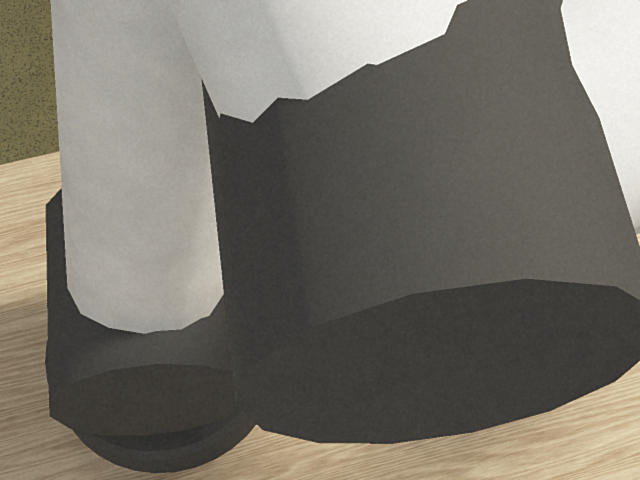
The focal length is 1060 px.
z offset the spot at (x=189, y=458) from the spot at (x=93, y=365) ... 9.7 cm
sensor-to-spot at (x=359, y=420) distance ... 28.3 cm
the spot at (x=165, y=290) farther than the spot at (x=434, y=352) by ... 23.2 cm
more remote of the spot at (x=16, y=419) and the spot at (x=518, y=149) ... the spot at (x=16, y=419)
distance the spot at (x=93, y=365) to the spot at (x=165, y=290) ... 6.4 cm
